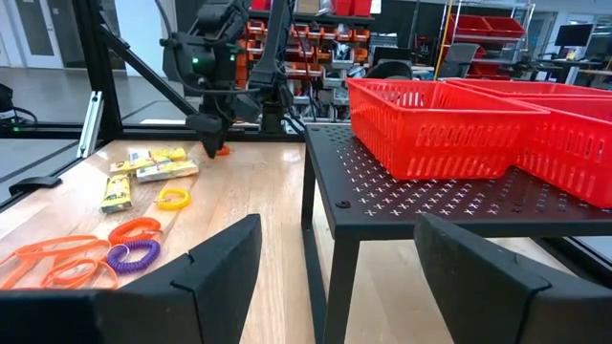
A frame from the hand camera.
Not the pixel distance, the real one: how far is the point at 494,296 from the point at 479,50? 429.0 centimeters
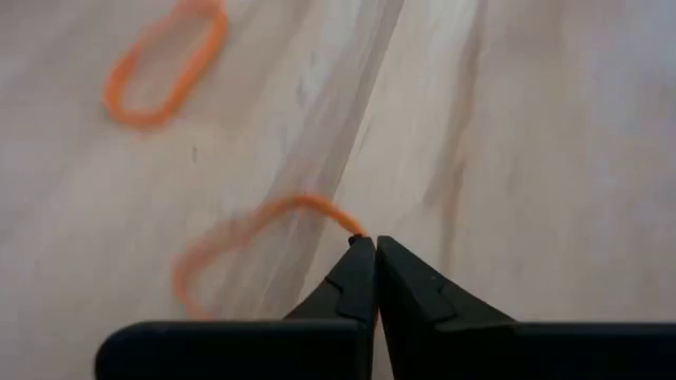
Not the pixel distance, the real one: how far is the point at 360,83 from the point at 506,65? 8.2 centimeters
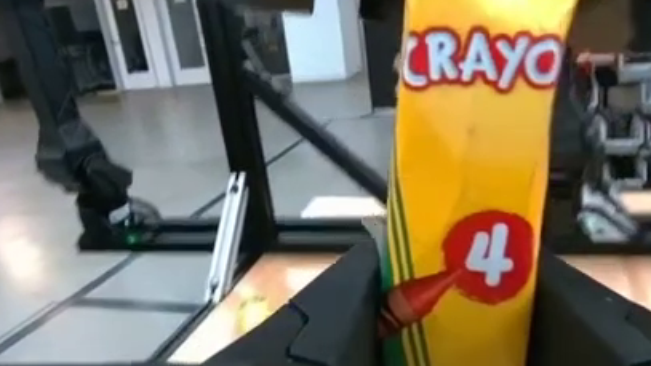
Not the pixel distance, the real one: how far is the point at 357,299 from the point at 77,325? 249.5 centimeters
